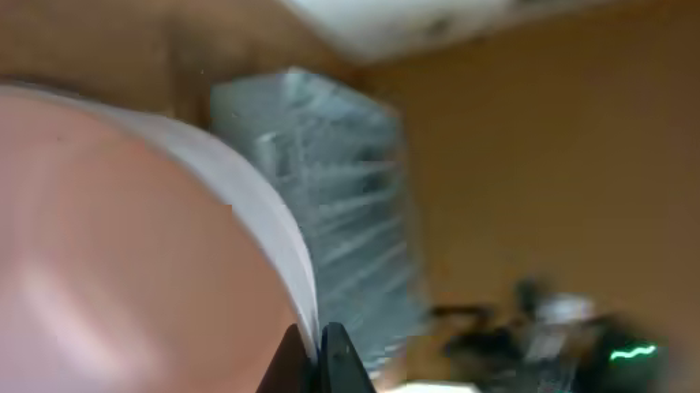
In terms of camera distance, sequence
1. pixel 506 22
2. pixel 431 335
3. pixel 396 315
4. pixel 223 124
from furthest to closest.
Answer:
pixel 431 335, pixel 506 22, pixel 396 315, pixel 223 124

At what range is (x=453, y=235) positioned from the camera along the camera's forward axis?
112.6cm

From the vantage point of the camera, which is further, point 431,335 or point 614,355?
point 431,335

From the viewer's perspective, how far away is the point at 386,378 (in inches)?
40.95

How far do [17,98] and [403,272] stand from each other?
912 millimetres

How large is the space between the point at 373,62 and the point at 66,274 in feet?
3.63

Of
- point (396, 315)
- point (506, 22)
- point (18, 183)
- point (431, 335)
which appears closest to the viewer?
point (18, 183)

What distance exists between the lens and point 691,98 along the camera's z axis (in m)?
0.96

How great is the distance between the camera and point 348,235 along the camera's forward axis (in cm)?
72.9

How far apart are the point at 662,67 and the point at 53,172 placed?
45.82 inches

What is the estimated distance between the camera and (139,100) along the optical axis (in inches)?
16.01

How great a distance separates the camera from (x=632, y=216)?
3.259 feet

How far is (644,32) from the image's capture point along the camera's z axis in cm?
98.0

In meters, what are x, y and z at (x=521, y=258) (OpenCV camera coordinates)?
(0.402, 0.146, 1.072)

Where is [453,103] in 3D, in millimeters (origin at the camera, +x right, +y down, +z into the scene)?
(257, -234, 1124)

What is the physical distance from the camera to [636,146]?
3.248ft

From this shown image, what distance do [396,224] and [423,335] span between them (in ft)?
1.11

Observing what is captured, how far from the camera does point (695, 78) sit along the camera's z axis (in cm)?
95.8

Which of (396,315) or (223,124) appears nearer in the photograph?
(223,124)

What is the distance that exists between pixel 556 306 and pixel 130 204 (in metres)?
0.47

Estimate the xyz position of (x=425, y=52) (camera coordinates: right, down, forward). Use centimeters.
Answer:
(19.0, -36.8, 114.0)

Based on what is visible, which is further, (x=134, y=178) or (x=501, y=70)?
(x=501, y=70)

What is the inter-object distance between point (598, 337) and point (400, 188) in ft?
1.94
